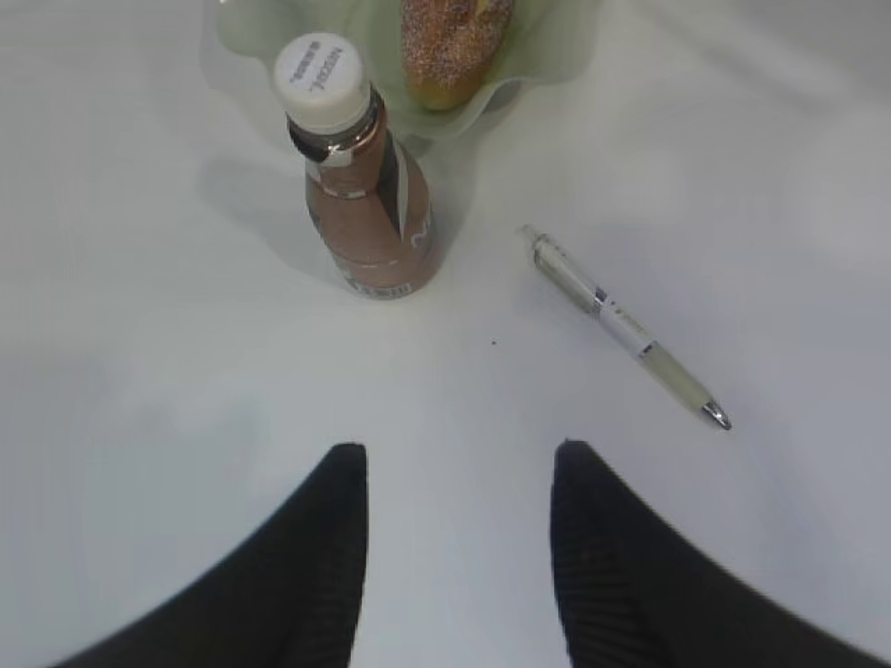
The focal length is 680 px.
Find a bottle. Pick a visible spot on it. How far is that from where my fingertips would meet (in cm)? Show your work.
Where the fingertips would meet: pixel (459, 492), depth ≈ 12.0 cm
Bottle: pixel (366, 187), depth ≈ 27.7 cm
Ahead = object depth - fingertip depth = 27.7 - 12.0 = 15.7 cm
Right of the fingertips ≈ -3.4 cm
Down from the fingertips ≈ -8.2 cm
Distance = sqrt(ahead^2 + right^2 + down^2) = sqrt(15.7^2 + (-3.4)^2 + (-8.2)^2) = 18.0 cm
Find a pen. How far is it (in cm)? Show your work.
Position in the image: (552, 260)
Opposite edges: (522, 231), (726, 429)
Apparent size = sqrt((726 - 522)^2 + (429 - 231)^2) = 284 px
Actual size ≈ 14.8 cm
Depth = focal length * actual size / apparent size = 680 * 14.8 / 284 = 35.4 cm
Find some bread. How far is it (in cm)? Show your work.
Position in the image: (453, 38)
Opposite edges: (403, 54), (494, 54)
Apparent size = 494 - 403 = 91 px
Actual size ≈ 5.1 cm
Depth = focal length * actual size / apparent size = 680 * 5.1 / 91 = 38.1 cm
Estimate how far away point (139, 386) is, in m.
0.38
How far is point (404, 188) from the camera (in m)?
0.30
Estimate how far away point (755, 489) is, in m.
0.33
